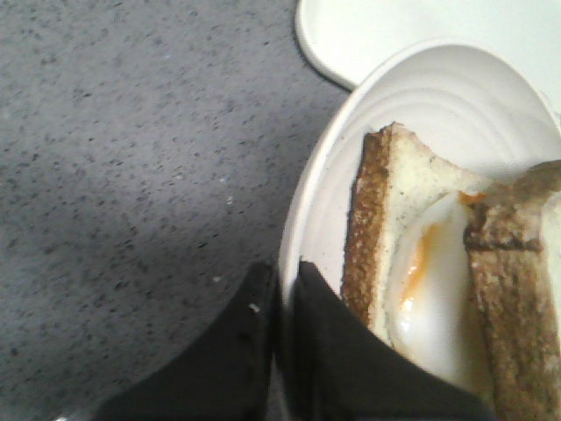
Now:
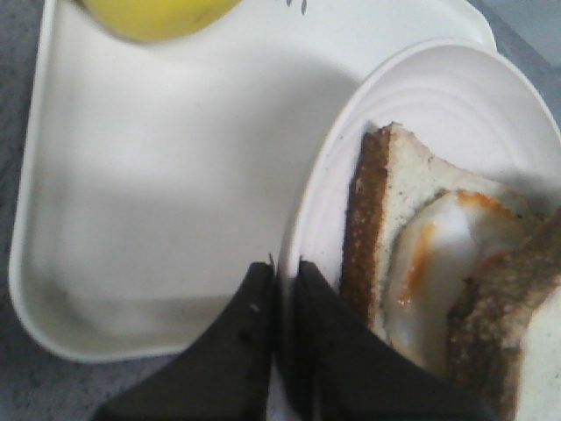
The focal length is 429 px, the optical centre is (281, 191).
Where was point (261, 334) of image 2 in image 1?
on the gripper
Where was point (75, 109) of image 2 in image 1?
out of view
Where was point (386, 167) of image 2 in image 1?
moved
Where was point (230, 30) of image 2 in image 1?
out of view
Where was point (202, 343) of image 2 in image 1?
on the gripper
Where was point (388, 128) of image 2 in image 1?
moved
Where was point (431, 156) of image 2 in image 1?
moved
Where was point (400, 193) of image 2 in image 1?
moved
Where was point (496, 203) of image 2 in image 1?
out of view
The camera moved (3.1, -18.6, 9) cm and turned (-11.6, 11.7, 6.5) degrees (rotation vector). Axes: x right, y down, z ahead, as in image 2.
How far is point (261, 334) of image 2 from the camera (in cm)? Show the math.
In image 1: it moves with the camera, so can't triangulate
Estimated depth: about 8.8 cm
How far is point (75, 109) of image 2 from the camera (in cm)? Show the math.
In image 1: out of view, so can't triangulate
Estimated depth: about 17.6 cm
